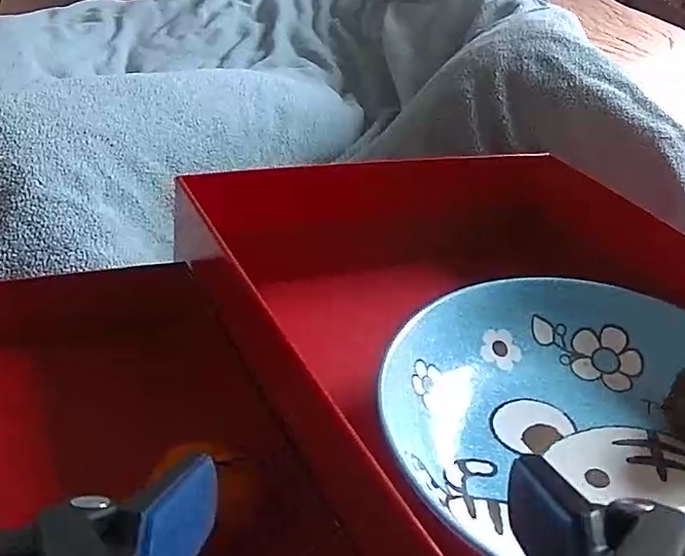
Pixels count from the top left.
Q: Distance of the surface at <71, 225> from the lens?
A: 14.4 inches.
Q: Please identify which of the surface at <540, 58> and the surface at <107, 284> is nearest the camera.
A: The surface at <107, 284>.
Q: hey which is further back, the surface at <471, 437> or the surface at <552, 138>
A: The surface at <552, 138>.
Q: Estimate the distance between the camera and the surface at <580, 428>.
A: 11.8 inches.
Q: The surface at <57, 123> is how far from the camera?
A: 15.4 inches.
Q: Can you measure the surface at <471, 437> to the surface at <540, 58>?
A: 11.3 inches.
